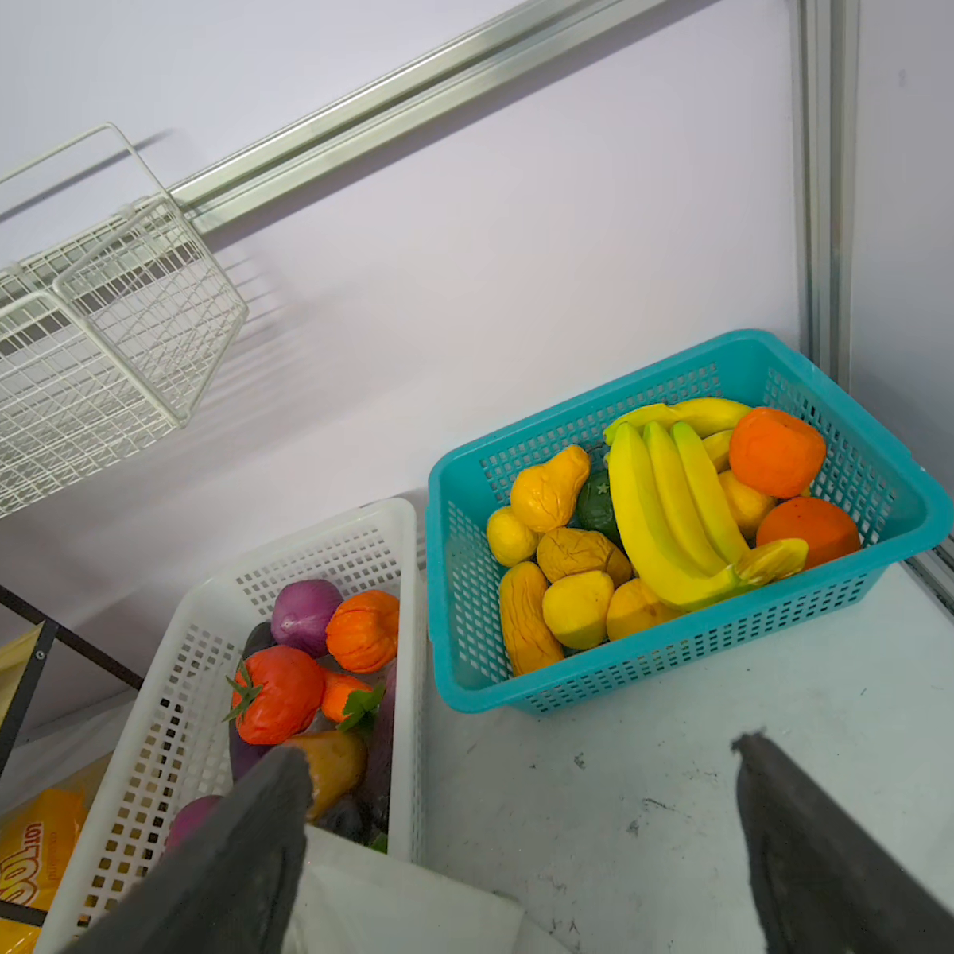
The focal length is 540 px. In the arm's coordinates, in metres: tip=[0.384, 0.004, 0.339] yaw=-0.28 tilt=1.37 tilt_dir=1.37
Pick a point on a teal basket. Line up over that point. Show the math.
Teal basket: at (687, 635)
Going straight down, the gripper lands: below the image
Error right in the image ≈ 0.032 m
Error up in the image ≈ 0.151 m
Image right, in the arm's axes = (cos(yaw), sin(yaw)) = (cos(-0.28), sin(-0.28)) = (0.961, -0.276)
Image up, in the arm's axes = (-sin(yaw), cos(yaw)) = (0.276, 0.961)
Move = error right · image right + error up · image up = 0.032 · (0.961, -0.276) + 0.151 · (0.276, 0.961) = (0.072, 0.136) m
Goal = tip + move = (0.384, 0.004) + (0.072, 0.136) = (0.456, 0.140) m
Length of the move = √(0.072² + 0.136²) = 0.154 m
Lined up before moving (within 0.02 m)? 0.154 ≥ 0.02, so no
